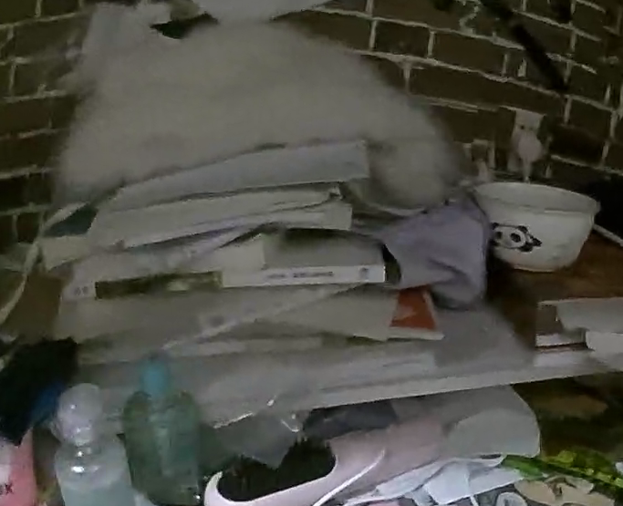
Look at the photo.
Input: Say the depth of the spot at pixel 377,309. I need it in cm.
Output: The depth is 43.8 cm.
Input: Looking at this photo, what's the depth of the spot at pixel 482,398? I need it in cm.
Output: The spot at pixel 482,398 sits about 44.5 cm away.
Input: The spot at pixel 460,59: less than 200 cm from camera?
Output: yes
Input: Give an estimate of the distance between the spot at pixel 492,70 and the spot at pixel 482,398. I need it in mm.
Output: I get 456 mm.
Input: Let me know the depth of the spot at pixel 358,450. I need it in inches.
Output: 15.2 in or so.
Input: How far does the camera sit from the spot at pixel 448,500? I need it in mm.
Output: That's 379 mm.
